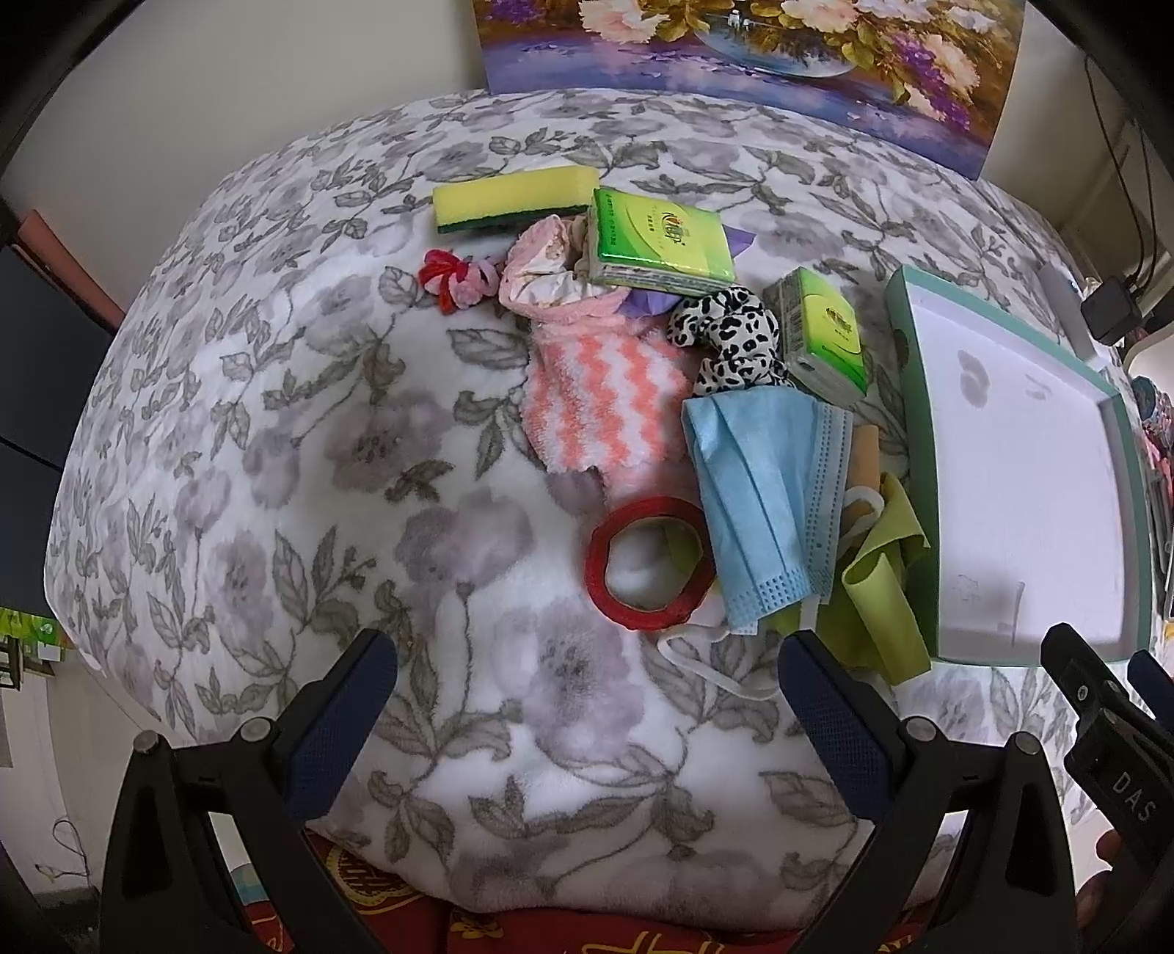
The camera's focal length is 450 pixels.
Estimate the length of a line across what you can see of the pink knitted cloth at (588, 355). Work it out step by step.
True size ≈ 6.8 cm
Edges: (522, 406), (637, 319)
Size in pixels = √((637 - 522)² + (406 - 319)²) = 144 px
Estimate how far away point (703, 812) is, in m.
0.159
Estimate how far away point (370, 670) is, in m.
0.090
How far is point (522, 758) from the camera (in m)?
0.172
